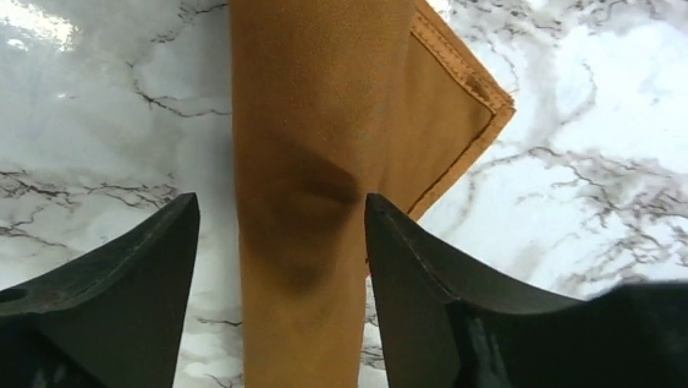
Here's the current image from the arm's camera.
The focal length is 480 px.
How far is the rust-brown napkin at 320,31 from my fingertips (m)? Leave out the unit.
0.054
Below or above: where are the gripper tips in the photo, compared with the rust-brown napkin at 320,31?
below
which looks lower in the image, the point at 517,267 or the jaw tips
the point at 517,267
